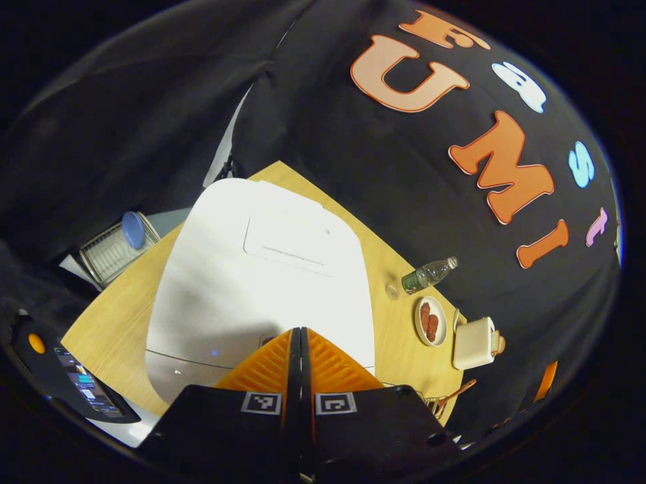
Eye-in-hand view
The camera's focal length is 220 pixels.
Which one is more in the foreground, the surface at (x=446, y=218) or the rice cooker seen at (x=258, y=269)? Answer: the rice cooker seen at (x=258, y=269)
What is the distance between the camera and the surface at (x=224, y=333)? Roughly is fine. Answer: 6 inches
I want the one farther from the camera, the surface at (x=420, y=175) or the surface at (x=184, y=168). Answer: the surface at (x=184, y=168)
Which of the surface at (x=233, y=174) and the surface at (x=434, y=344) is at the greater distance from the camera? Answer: the surface at (x=233, y=174)
